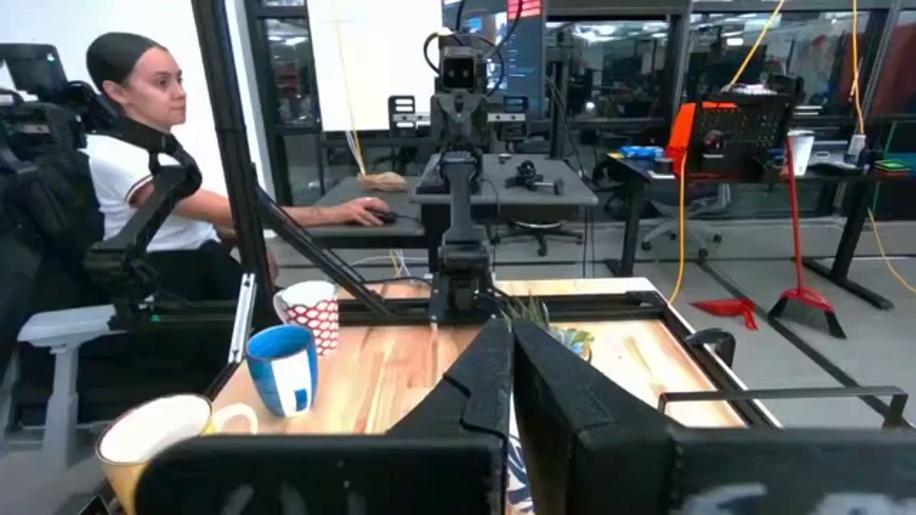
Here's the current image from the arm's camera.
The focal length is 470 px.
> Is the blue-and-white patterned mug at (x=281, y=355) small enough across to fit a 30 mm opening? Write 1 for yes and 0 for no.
0
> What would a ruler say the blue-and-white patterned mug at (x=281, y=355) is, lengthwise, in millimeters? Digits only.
118
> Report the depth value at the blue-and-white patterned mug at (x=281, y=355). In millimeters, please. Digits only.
624
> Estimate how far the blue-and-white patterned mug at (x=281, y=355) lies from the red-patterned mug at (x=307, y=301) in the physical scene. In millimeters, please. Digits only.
108
